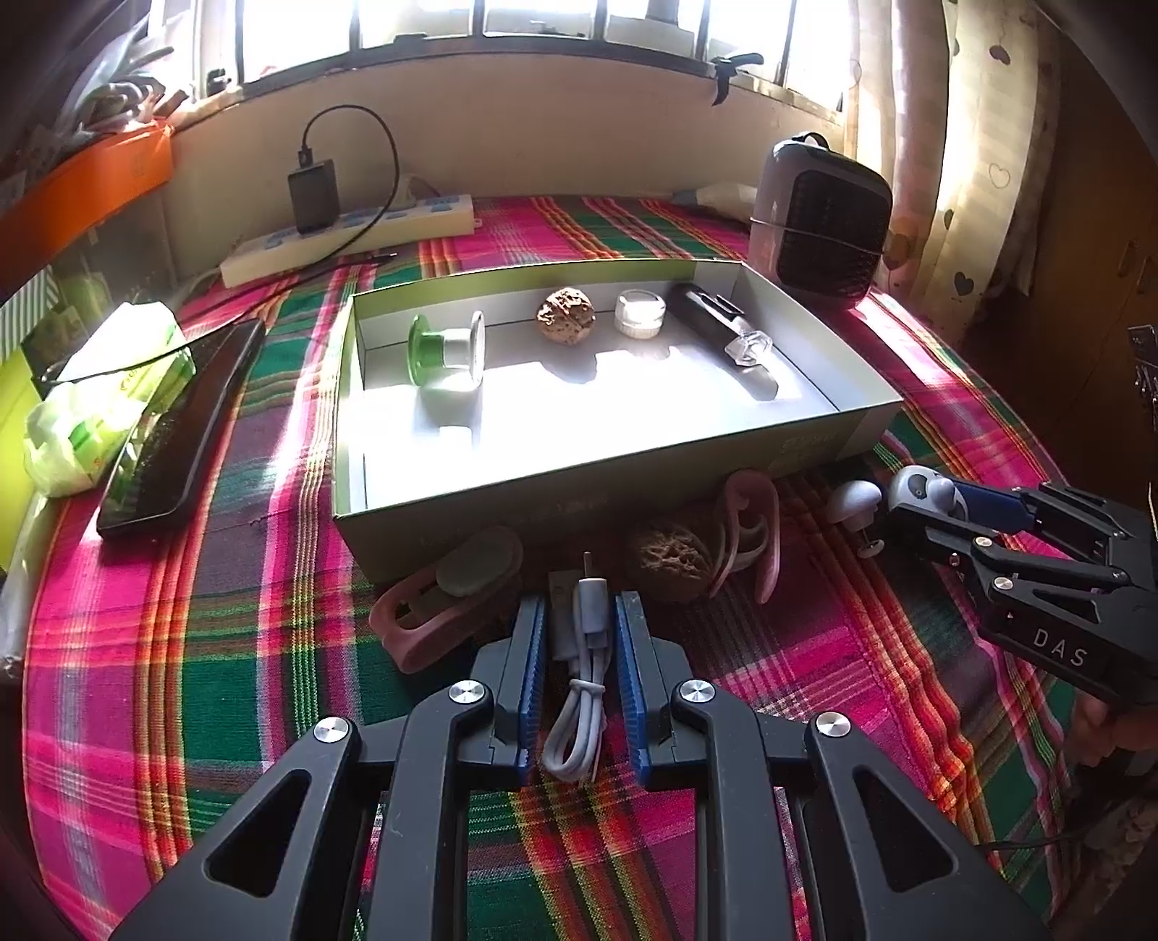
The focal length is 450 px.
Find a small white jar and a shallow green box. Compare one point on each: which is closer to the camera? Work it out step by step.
Small white jar: pixel (639, 314), depth ≈ 22.6 cm
Shallow green box: pixel (616, 499), depth ≈ 14.0 cm
Comparison: 14.0 < 22.6
Closer to the camera: shallow green box
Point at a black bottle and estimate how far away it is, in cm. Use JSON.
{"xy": [716, 328], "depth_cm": 22.6}
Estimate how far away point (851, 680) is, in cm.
12.2
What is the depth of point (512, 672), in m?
0.085
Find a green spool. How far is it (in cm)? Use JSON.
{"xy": [444, 353], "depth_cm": 18.1}
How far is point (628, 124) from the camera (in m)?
0.404
